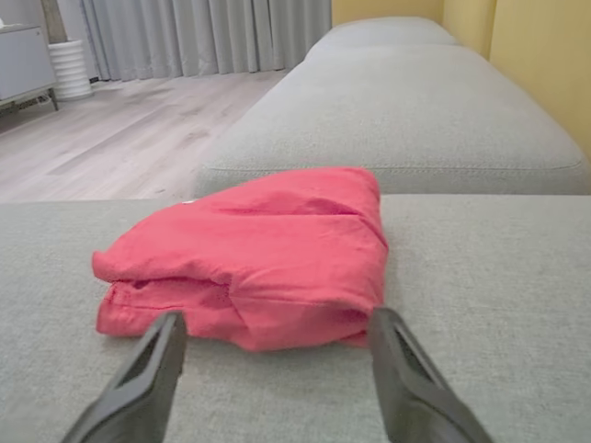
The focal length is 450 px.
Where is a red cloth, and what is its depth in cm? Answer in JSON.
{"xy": [259, 258], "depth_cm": 22.1}
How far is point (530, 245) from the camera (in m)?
0.31
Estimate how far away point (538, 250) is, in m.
0.30
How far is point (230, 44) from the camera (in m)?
3.46
